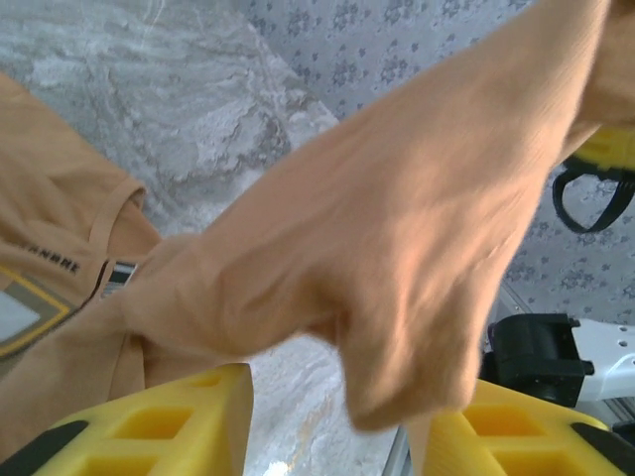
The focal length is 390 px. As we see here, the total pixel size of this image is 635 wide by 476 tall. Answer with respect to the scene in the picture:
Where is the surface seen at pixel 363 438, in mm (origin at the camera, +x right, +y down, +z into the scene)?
(37, 182, 351)

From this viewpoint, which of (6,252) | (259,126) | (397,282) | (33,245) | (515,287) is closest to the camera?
(397,282)

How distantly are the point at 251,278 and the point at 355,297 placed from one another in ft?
0.073

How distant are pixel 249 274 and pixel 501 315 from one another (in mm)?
638

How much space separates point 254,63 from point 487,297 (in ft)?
1.888

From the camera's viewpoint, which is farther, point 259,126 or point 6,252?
point 259,126

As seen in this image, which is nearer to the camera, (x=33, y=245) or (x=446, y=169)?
(x=446, y=169)

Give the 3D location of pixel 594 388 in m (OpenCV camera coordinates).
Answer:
(0.237, 0.130, 0.335)

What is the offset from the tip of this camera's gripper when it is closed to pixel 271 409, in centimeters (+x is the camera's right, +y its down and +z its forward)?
(-4.2, 10.2, 21.9)

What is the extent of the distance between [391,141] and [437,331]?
33 millimetres

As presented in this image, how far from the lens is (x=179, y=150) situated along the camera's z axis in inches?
15.45

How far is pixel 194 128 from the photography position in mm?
422

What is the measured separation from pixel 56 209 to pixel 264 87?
1.143ft

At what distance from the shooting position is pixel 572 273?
637 mm

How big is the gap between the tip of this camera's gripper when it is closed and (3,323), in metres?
0.233

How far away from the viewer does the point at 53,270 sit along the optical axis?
9.57 inches

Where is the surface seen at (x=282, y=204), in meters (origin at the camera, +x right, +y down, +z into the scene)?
(-0.008, -0.007, 0.075)

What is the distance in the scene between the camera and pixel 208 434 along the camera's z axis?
6.2 cm

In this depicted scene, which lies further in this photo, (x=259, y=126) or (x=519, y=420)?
(x=259, y=126)

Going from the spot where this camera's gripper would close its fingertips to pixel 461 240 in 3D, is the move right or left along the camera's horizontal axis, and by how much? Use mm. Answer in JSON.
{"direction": "right", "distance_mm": 22}

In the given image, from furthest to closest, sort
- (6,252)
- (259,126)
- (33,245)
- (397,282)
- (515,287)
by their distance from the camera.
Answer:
(515,287) → (259,126) → (33,245) → (6,252) → (397,282)

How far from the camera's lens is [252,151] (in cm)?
46.0

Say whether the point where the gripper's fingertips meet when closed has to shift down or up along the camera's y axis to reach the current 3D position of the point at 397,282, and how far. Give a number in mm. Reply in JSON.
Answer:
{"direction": "up", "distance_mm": 28}

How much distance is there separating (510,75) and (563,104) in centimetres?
1.0

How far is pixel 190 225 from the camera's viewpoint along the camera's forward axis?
1.165 ft

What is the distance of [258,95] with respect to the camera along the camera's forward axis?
526 mm

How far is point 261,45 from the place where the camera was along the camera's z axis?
0.602 metres
